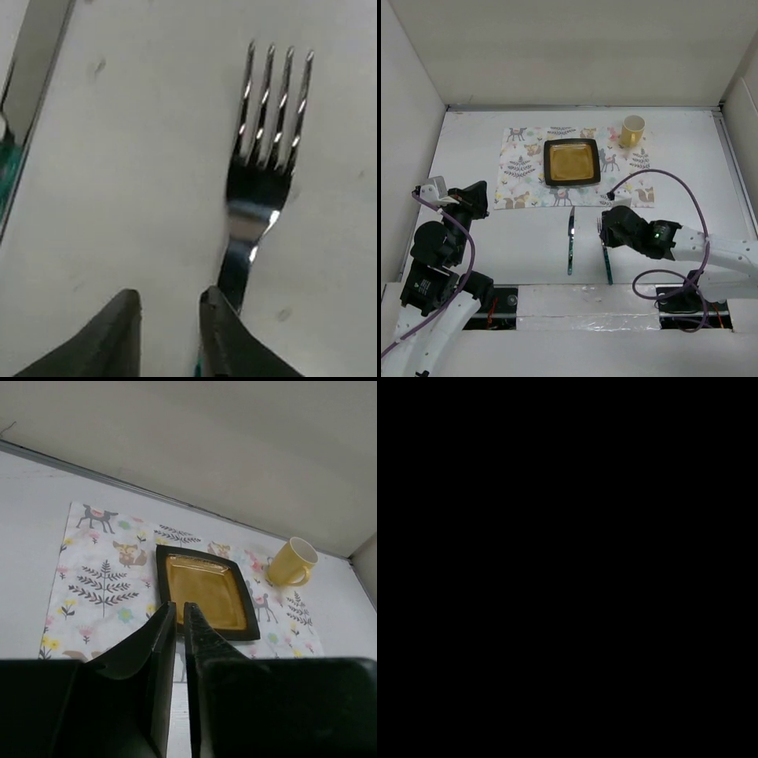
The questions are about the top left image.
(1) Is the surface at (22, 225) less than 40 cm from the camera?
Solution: yes
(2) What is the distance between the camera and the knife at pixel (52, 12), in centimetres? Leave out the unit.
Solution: 23.1
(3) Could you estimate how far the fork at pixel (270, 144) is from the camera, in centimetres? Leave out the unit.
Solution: 21.0
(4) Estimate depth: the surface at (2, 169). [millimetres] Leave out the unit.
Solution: 238
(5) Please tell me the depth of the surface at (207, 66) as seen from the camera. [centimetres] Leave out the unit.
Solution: 21.7
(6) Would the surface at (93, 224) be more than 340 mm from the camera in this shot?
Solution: no
